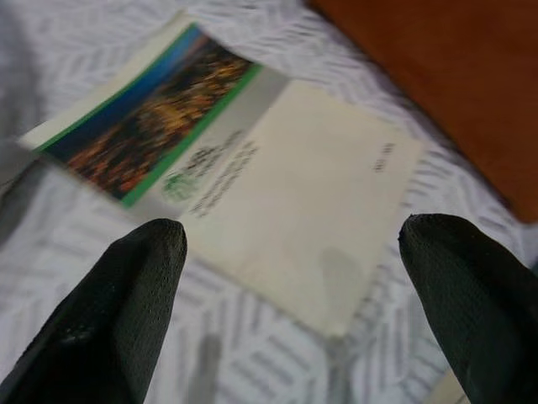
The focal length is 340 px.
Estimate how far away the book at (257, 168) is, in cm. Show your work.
True size ≈ 24.8 cm
Edges: (112, 79), (383, 245)
Size in the image = sqrt((383 - 112)^2 + (245 - 79)^2) = 318 px
Depth = focal length * true size / size in the image = 340 * 24.8 / 318 = 26.5 cm
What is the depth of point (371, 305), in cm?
22.0
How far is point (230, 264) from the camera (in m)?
0.21
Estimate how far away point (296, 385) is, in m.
0.19
